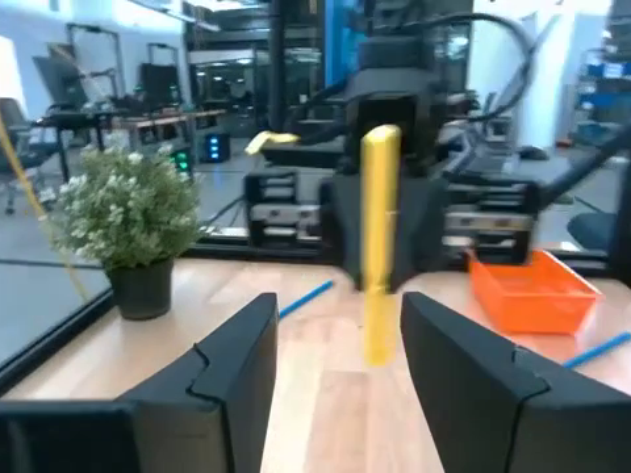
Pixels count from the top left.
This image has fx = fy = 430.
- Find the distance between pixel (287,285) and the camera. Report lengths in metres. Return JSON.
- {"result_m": 0.638}
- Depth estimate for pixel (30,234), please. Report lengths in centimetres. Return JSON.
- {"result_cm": 353.9}
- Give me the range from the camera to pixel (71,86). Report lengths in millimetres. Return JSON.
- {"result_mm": 3813}
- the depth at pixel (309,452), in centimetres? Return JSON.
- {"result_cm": 33.8}
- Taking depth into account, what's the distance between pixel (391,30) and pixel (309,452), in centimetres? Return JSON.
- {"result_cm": 32.5}
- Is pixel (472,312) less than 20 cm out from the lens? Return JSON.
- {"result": false}
